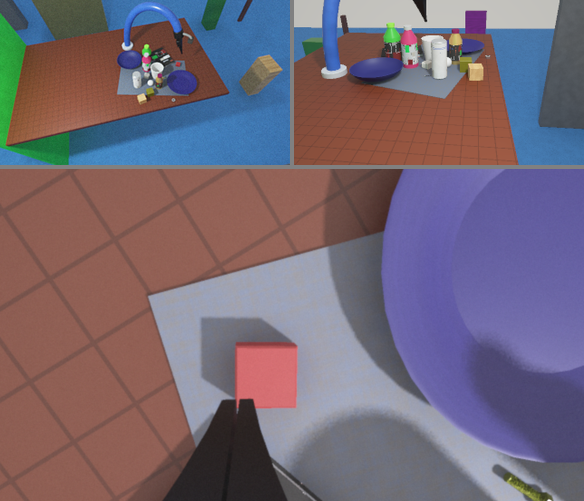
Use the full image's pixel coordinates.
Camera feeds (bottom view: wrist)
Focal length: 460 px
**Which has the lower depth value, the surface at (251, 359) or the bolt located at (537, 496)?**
the surface at (251, 359)

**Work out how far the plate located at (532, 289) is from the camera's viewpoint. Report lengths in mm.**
~249 mm

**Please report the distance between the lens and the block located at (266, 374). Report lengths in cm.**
~22.4 cm

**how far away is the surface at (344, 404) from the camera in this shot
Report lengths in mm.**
~249 mm

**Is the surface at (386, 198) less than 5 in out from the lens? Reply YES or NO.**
NO

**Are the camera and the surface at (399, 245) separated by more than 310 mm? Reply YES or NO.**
NO

